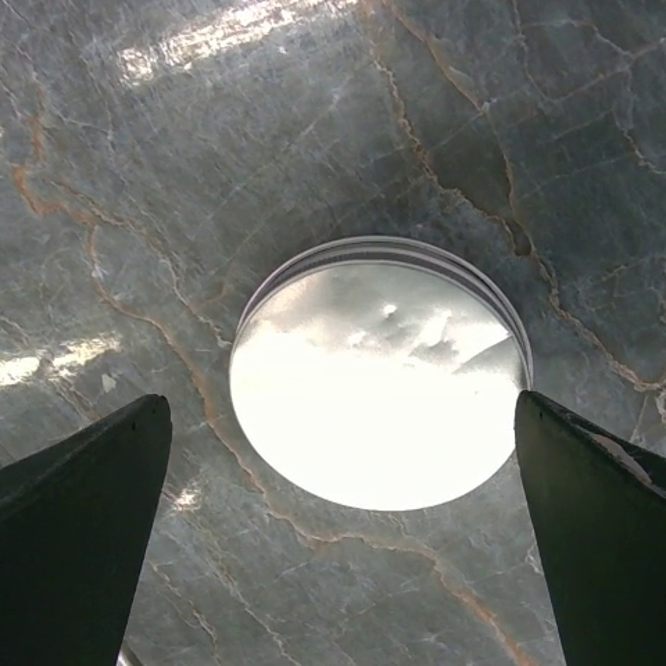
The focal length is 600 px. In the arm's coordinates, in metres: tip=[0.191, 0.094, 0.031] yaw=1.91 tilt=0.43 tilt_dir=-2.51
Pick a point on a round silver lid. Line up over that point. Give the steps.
Round silver lid: at (379, 354)
Going straight down, the gripper lands at: (343, 392)
Offset right in the picture ≈ 0.009 m
Offset up in the picture ≈ 0.012 m
Picture right, in the arm's axes = (cos(yaw), sin(yaw)) = (cos(1.91), sin(1.91)) = (-0.333, 0.943)
Picture up, in the arm's axes = (-sin(yaw), cos(yaw)) = (-0.943, -0.333)
Move = offset right × picture right + offset up × picture up = 0.009 × (-0.333, 0.943) + 0.012 × (-0.943, -0.333) = (-0.014, 0.004) m
Goal = tip + move = (0.191, 0.094) + (-0.014, 0.004) = (0.177, 0.098) m
Distance to move = √((-0.014)² + 0.004²) = 0.015 m
Already lined up (within 0.02 m)? 0.015 < 0.02, so yes
